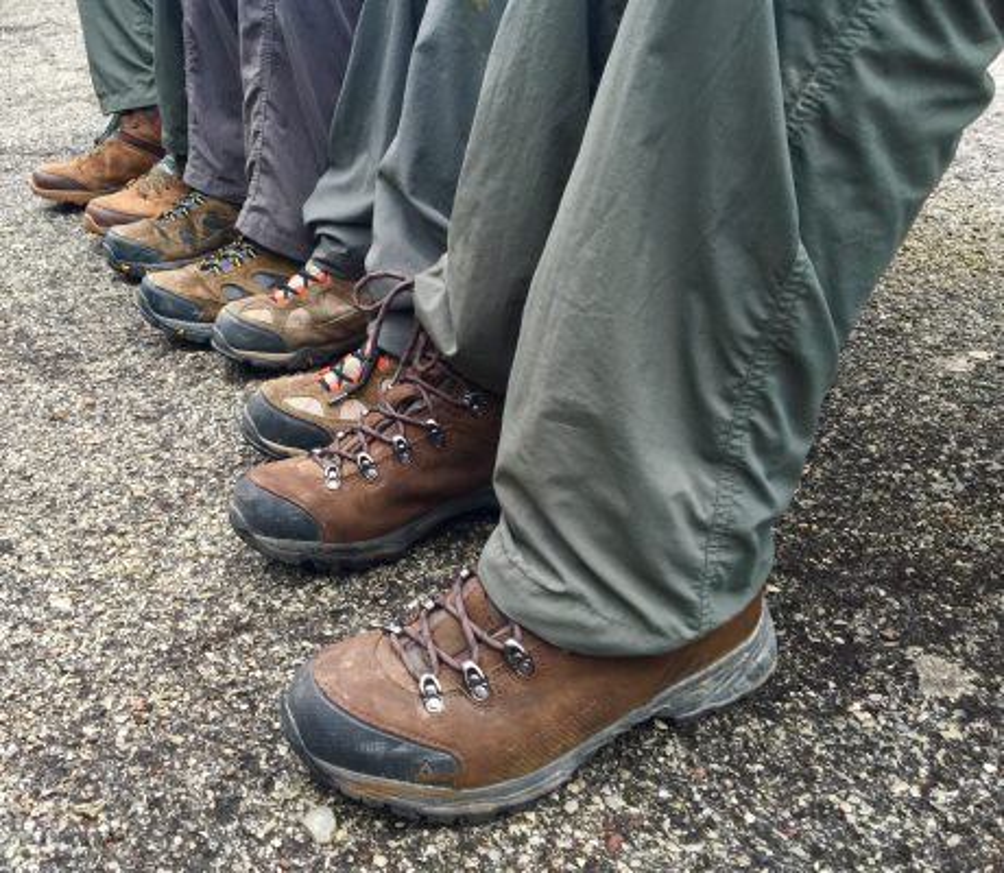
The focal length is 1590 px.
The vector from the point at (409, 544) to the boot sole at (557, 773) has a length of 25 centimeters.
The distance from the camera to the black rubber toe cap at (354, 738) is 85 centimeters.
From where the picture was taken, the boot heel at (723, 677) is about 91 centimeters away.
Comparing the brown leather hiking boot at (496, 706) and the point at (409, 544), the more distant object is the point at (409, 544).
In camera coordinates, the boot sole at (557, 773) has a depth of 86 centimeters.
